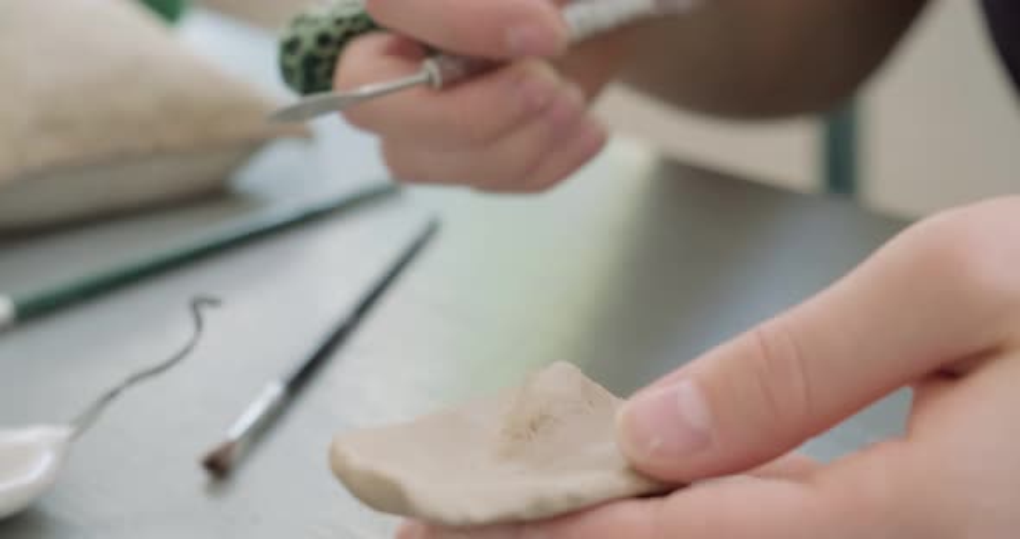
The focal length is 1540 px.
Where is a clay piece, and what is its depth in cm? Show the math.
Position in the image: (497, 456)
Opposite edges: (337, 477), (614, 443)
Size in pixels = √((614 - 337)² + (477 - 443)²) = 279 px
Physical size ≈ 5.8 cm
Depth = focal length × physical size / size in pixels = 1540 × 5.8 / 279 = 32.0 cm
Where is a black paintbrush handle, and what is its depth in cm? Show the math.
Position in the image: (358, 311)
Opposite edges: (287, 391), (438, 221)
Size in pixels = √((438 - 287)² + (391 - 221)²) = 227 px
Physical size ≈ 6.5 cm
Depth = focal length × physical size / size in pixels = 1540 × 6.5 / 227 = 44.1 cm
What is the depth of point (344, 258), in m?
0.507
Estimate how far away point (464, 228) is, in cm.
53.3
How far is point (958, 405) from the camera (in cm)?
30.7
